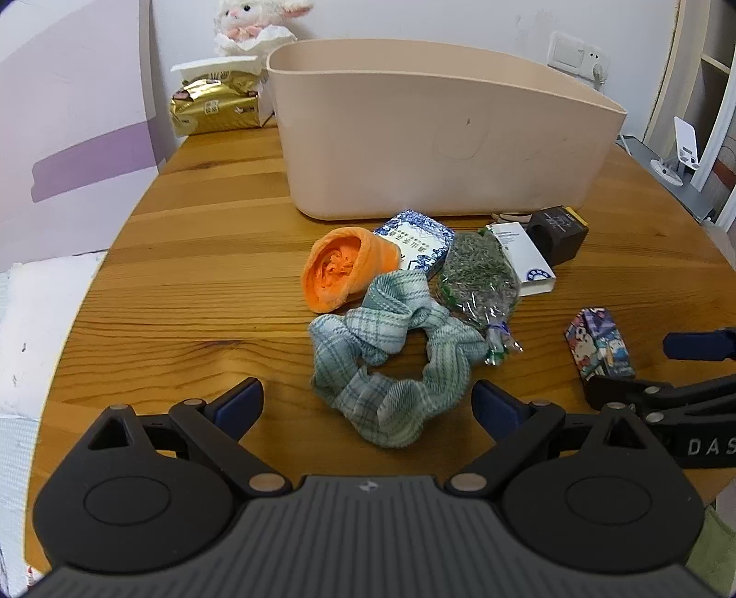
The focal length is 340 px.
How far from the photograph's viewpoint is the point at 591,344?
16.9 centimetres

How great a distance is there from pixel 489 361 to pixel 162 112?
2.305 ft

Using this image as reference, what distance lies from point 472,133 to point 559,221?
0.310ft

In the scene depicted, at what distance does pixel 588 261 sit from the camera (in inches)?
9.69

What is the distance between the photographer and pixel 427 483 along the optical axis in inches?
2.37

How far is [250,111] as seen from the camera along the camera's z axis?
1.234 ft

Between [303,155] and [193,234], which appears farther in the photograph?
[193,234]

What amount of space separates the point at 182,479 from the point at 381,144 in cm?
20.0

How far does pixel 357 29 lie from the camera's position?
48.3 cm

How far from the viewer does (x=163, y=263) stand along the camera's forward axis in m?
0.230

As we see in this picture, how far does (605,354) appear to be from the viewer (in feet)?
0.522

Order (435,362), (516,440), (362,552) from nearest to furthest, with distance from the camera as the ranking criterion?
(362,552), (516,440), (435,362)

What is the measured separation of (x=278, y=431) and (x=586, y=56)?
2.877ft

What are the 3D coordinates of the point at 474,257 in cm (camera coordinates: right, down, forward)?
(6.2, -2.5, 19.7)

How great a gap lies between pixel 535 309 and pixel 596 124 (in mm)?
153

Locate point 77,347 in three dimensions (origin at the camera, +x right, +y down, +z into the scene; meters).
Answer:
(-0.207, 0.034, 0.176)

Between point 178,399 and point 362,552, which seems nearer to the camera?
point 362,552

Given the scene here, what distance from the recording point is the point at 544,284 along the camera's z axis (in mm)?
214

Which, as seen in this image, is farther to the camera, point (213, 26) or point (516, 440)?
point (213, 26)

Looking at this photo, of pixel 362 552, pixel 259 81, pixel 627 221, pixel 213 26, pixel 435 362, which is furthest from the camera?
pixel 213 26

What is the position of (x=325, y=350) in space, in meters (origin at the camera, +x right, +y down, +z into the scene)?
(-0.019, 0.022, 0.151)

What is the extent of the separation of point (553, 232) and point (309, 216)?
0.182 m

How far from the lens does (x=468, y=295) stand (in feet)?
0.631
